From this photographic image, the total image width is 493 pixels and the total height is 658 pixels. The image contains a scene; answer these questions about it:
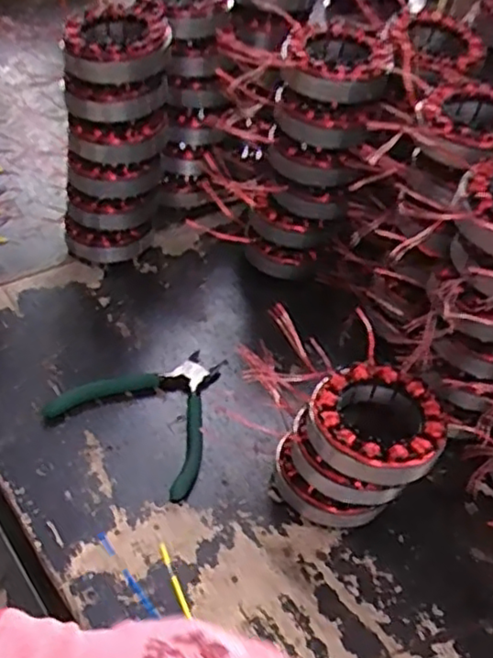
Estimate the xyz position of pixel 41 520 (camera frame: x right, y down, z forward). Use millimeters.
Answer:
(-146, 136, 439)

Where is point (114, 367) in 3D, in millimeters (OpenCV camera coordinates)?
(-115, 35, 562)

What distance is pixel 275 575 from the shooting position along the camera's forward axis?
0.428m

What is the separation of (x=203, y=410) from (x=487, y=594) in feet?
0.826

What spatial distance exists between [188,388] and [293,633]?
0.747 feet

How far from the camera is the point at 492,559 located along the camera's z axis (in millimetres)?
462

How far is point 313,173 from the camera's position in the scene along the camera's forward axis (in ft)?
2.013

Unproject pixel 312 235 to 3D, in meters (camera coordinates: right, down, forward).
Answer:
(0.060, -0.082, 0.651)

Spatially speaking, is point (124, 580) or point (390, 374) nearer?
point (124, 580)

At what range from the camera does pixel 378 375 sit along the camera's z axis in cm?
46.0

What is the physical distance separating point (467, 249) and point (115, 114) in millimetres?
308

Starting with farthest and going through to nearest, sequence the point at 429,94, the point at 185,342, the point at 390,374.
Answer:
the point at 185,342, the point at 429,94, the point at 390,374

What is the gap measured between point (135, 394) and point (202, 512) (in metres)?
0.129

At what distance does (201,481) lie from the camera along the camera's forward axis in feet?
1.586

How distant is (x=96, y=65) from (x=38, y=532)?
369mm

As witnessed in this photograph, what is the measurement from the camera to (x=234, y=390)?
560 millimetres

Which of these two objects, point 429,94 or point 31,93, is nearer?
point 429,94

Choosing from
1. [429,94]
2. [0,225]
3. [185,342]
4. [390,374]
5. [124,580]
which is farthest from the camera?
[0,225]

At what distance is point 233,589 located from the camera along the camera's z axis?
0.415 metres

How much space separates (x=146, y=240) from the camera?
0.666 metres

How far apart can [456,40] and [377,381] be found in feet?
1.145

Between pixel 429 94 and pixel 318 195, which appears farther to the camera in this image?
pixel 318 195

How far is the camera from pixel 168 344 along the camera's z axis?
590mm
